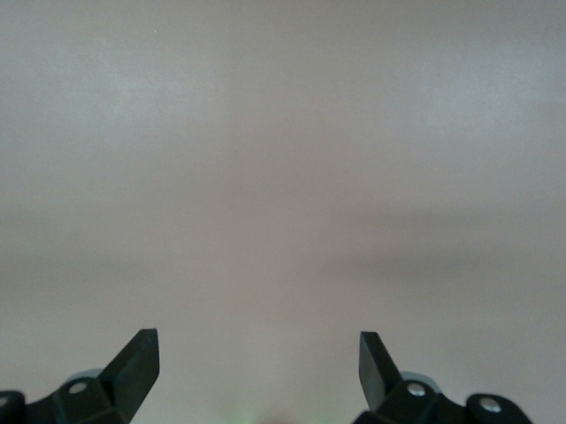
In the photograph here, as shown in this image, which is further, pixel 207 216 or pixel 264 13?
pixel 207 216

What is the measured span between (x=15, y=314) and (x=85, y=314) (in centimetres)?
12.4

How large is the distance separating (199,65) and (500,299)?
652 mm

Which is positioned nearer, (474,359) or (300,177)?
(300,177)

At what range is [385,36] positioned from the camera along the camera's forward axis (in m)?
0.509

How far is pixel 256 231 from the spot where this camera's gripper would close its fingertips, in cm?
41.6

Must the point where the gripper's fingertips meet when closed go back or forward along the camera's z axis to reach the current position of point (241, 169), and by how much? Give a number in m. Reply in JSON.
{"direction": "forward", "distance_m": 0.388}

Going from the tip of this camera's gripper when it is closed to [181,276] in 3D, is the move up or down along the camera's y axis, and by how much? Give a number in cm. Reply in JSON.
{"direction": "down", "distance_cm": 4.9}

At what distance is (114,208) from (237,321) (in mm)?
287

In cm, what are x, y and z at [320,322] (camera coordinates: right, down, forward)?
(6.4, 19.8, 61.8)

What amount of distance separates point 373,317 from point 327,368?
13.4 centimetres

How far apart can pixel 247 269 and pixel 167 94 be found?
312 millimetres

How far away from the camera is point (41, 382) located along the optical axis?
25.15 inches

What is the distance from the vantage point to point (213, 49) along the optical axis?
0.509 metres

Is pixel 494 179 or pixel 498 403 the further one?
pixel 494 179

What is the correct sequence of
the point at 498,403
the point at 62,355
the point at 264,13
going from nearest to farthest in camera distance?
the point at 498,403 → the point at 264,13 → the point at 62,355

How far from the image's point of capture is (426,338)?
630mm

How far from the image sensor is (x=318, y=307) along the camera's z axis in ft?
2.005

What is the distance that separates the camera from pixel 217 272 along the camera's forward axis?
59.2 centimetres

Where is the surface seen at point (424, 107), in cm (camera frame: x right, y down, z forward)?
(21.9, -16.6, 53.3)

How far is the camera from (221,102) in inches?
20.77

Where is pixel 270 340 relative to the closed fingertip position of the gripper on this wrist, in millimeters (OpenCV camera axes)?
(-17, 174, 462)

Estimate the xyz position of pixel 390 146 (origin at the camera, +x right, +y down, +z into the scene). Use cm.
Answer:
(16.8, -10.8, 54.7)

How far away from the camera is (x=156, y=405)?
2.153 ft

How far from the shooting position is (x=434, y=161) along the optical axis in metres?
0.553

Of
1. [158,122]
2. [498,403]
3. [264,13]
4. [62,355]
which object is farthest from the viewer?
[62,355]

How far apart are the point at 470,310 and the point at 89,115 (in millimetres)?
726
